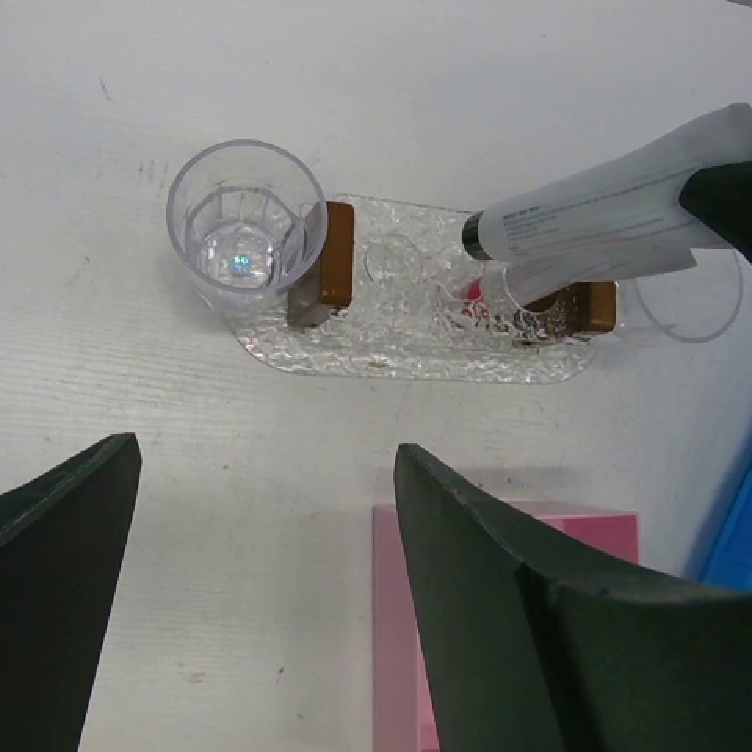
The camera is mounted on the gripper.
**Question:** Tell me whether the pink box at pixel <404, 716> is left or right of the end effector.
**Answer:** Hmm, right.

